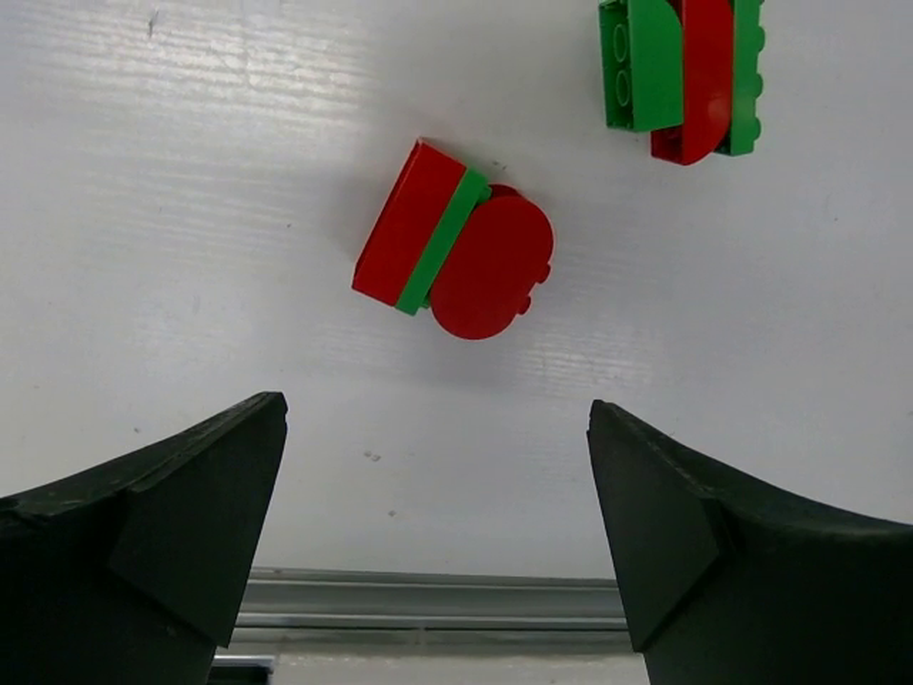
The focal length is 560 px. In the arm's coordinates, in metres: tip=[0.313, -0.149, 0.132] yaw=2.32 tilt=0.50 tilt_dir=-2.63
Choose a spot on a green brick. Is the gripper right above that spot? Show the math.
Green brick: pixel (642, 29)
Where the gripper would land: (416, 303)
Offset right in the picture ≈ 0.082 m
Offset up in the picture ≈ 0.101 m
Picture right, in the arm's axes = (cos(yaw), sin(yaw)) = (cos(2.32), sin(2.32)) = (-0.681, 0.732)
Picture up, in the arm's axes = (-sin(yaw), cos(yaw)) = (-0.732, -0.681)
Move = offset right × picture right + offset up × picture up = 0.082 × (-0.681, 0.732) + 0.101 × (-0.732, -0.681) = (-0.130, -0.009) m
Goal = tip + move = (0.313, -0.149) + (-0.130, -0.009) = (0.183, -0.158) m
Length of the move = √((-0.130)² + (-0.009)²) = 0.130 m
Lined up (within 0.02 m)? 0.130 ≥ 0.02, so no
